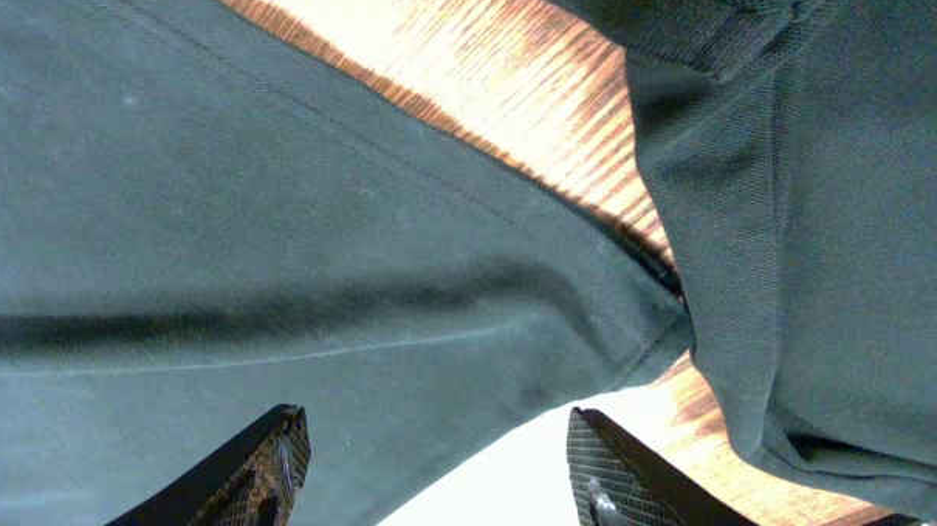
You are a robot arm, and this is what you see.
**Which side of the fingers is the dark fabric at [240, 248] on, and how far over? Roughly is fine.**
It's 7 centimetres left.

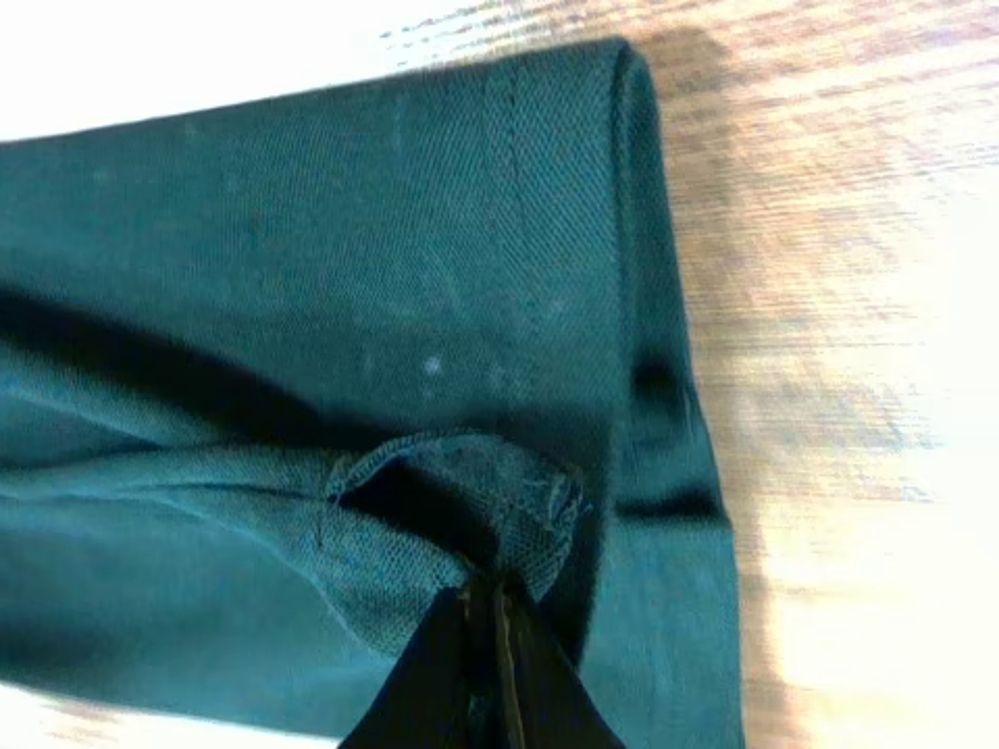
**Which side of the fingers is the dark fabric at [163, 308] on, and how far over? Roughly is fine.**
It's 7 centimetres left.

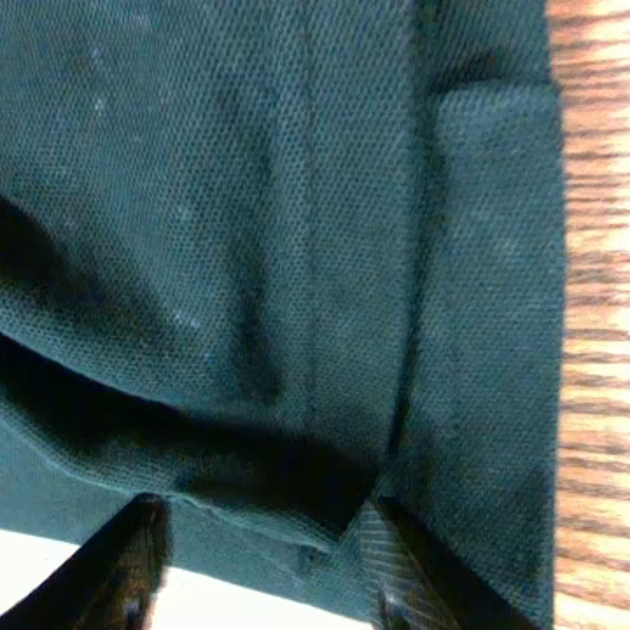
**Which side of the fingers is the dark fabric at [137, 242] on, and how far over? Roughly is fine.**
It's 2 centimetres left.

